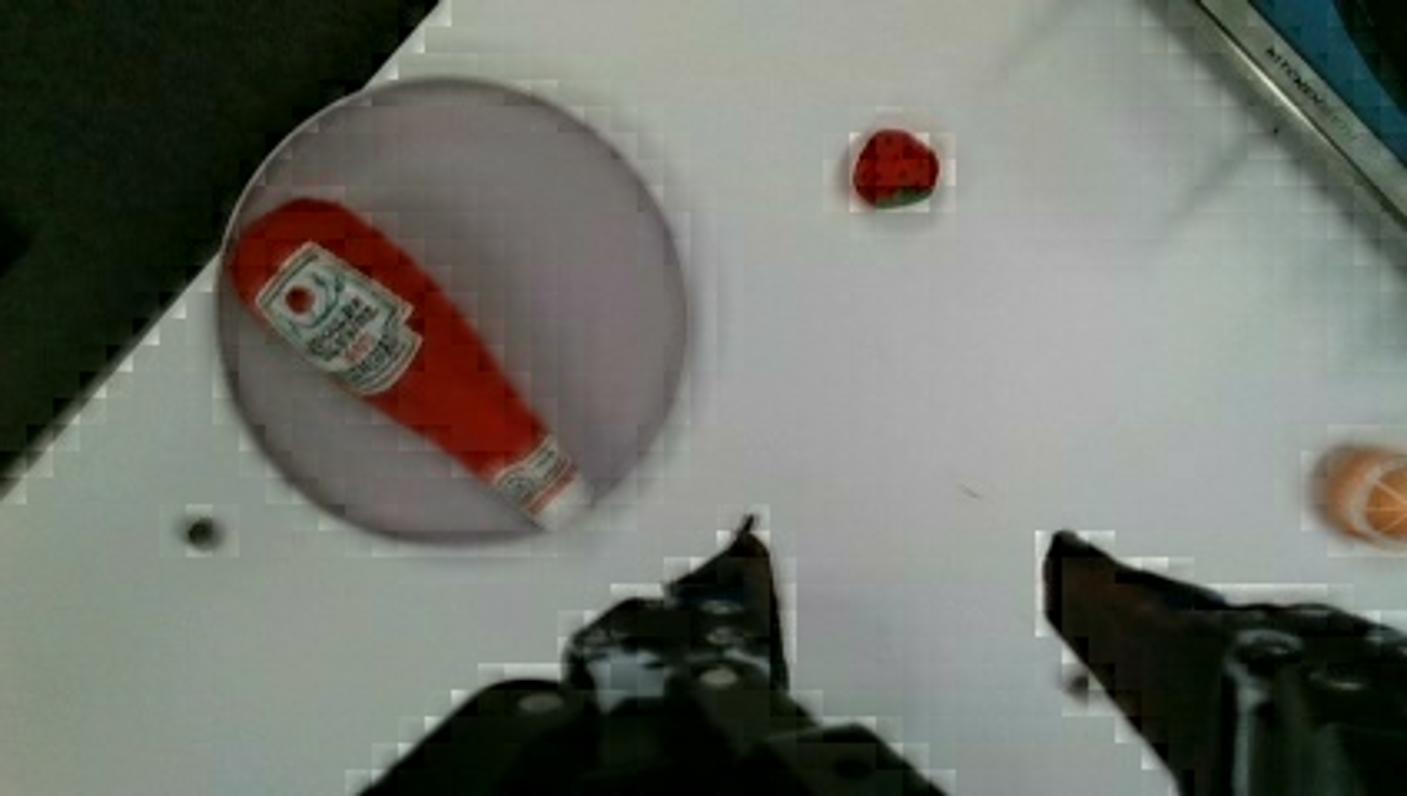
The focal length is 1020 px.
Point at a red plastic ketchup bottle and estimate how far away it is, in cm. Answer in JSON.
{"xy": [399, 356], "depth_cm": 48.7}
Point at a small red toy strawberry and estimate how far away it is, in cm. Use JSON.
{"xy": [894, 167], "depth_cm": 55.2}
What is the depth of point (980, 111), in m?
0.561
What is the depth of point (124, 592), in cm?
54.5
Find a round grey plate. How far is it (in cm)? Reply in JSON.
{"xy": [615, 250], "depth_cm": 53.3}
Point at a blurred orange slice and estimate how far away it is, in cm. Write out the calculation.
Position in the image: (1365, 492)
Edges: (1357, 442), (1357, 538)
Size in the image = 538 - 442 = 96 px
Real size ≈ 5.3 cm
Depth = focal length × real size / size in the image = 1020 × 5.3 / 96 = 56.3 cm
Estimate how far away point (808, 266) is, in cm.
55.7
